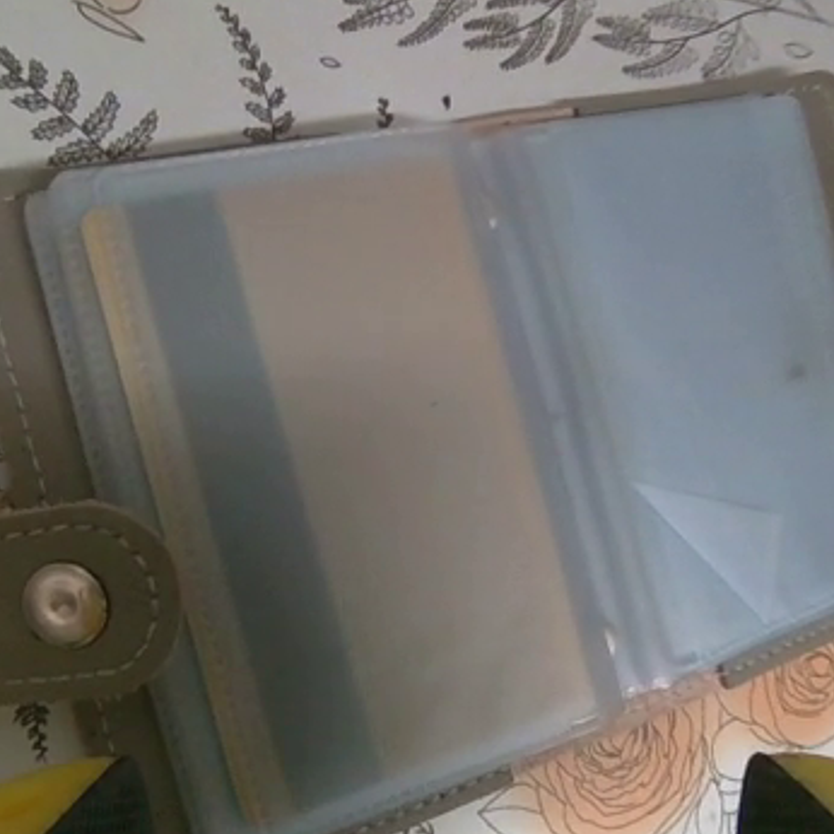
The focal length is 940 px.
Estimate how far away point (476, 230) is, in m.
0.147
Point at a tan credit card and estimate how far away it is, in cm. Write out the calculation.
Position in the image: (396, 480)
Edges: (263, 184), (426, 777)
Size in pixels = sqrt((426 - 263)^2 + (777 - 184)^2) = 615 px
True size: about 8.7 cm
Distance = focal length * true size / size in pixels = 940 * 8.7 / 615 = 13.3 cm
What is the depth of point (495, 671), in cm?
13.7
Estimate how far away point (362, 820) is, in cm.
12.9
